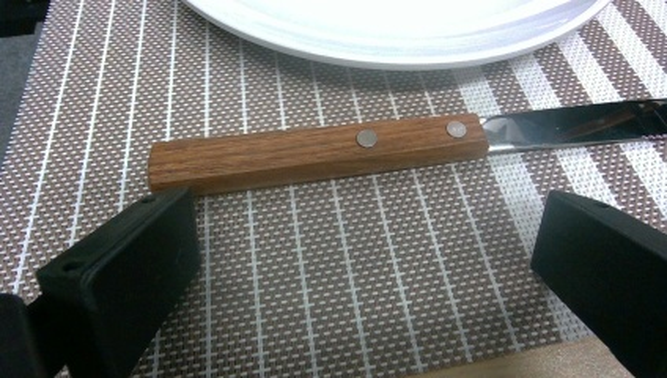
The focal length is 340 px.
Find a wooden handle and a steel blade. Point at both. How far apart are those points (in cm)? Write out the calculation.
Wooden handle: at (315, 151), depth ≈ 9.9 cm
Steel blade: at (574, 123), depth ≈ 11.3 cm
Offset across the image ≈ 8.6 cm
Depth offset = 11.3 - 9.9 = 1.4 cm
Straight-line distance = √(offset across the image² + depth offset²) = √(8.6² + 1.4²) = 8.7 cm
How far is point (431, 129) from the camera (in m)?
0.103
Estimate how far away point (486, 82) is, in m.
0.124
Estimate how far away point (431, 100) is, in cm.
12.1
